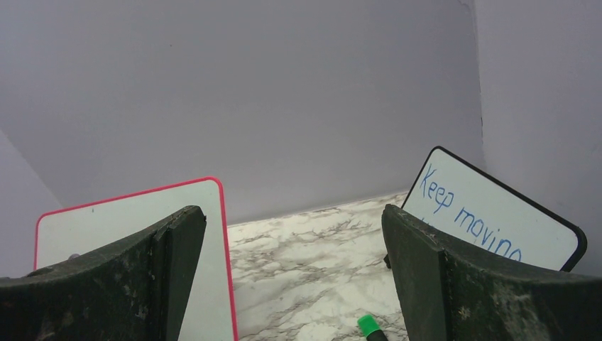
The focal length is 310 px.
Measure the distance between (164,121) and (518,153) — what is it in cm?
79.5

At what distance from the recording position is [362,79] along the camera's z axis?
69.0cm

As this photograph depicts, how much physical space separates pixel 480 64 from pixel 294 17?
408 millimetres

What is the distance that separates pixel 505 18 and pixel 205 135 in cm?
67.2

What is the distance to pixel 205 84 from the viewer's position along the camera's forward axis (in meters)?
0.723

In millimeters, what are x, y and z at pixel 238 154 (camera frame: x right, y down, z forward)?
(-167, -48, 799)

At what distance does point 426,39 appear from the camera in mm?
643

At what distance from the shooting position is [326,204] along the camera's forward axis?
84.6 centimetres

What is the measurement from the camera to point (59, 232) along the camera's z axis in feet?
1.793

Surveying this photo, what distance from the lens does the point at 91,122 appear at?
0.791 m

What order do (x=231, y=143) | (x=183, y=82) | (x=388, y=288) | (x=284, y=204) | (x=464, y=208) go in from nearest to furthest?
(x=464, y=208), (x=388, y=288), (x=183, y=82), (x=231, y=143), (x=284, y=204)

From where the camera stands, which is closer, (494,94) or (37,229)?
(37,229)

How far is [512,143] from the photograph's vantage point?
0.603 meters

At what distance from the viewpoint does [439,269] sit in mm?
85

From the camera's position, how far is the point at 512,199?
0.375 meters

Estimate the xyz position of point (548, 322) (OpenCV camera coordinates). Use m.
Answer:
(0.041, 0.025, 0.051)

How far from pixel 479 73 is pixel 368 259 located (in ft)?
1.529

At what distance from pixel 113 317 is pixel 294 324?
50.1 centimetres

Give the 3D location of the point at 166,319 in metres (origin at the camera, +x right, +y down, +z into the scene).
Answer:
(-0.048, 0.051, 0.107)

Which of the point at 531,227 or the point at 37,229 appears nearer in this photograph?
the point at 531,227

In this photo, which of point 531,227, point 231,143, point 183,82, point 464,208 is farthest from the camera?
point 231,143

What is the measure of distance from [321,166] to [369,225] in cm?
19.2
